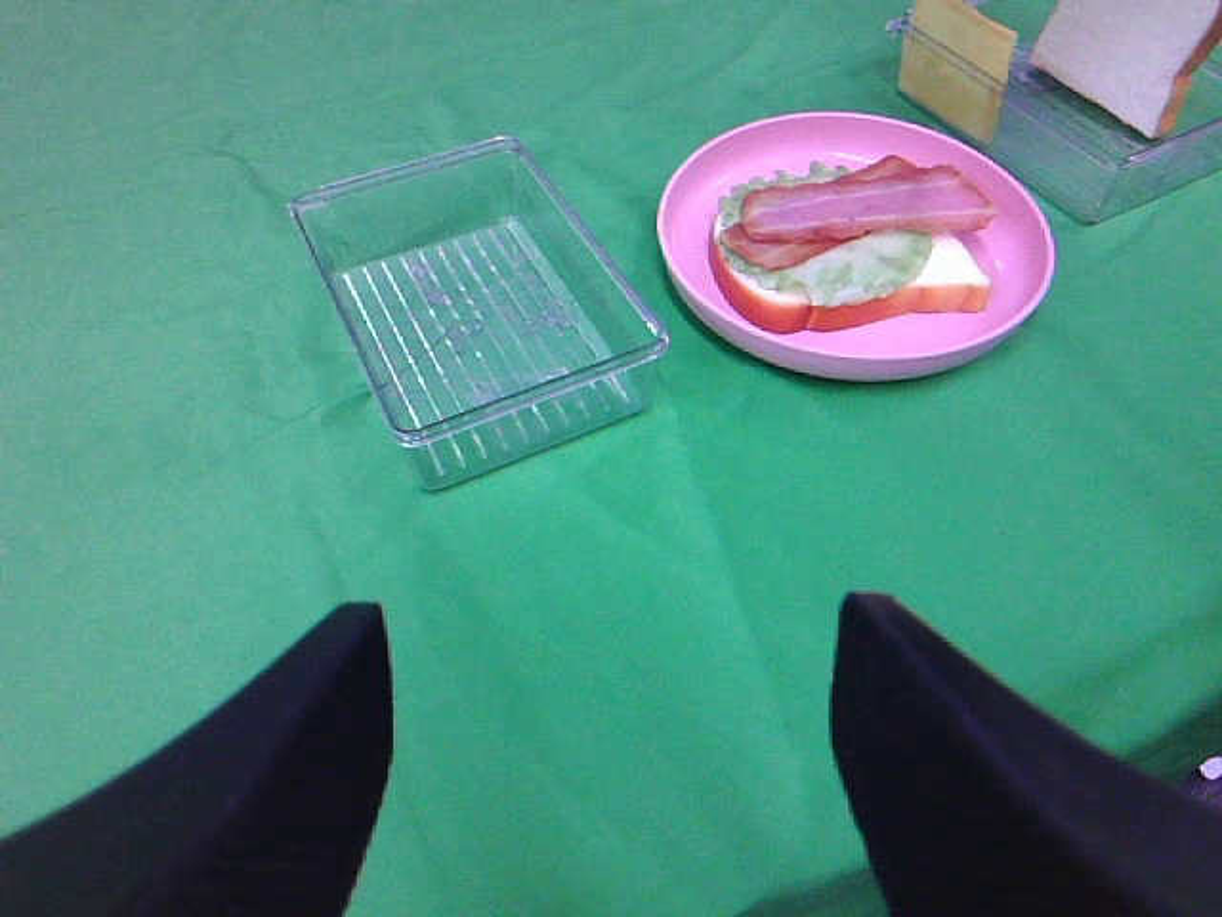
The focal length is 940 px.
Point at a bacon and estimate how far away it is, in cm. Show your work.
Pixel: (884, 195)
Edge pixels: (744, 206), (978, 191)
Size in the image = √((978 - 744)² + (206 - 191)²) = 234 px
Physical size ≈ 13.0 cm
Distance = focal length · physical size / size in the image = 940 · 13.0 / 234 = 52.2 cm
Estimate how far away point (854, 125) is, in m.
0.579
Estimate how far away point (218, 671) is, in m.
0.383
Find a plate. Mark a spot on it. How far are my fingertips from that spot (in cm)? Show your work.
Where the fingertips would meet: at (607, 664), depth ≈ 12.1 cm
Plate: at (1016, 253), depth ≈ 51.7 cm
Forward = object depth - fingertip depth = 51.7 - 12.1 = 39.6 cm
Right of the fingertips ≈ 22.3 cm
Down from the fingertips ≈ -12.1 cm
Straight-line distance = √(forward² + right² + down²) = √(39.6² + 22.3² + (-12.1)²) = 47.0 cm
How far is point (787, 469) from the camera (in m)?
0.445
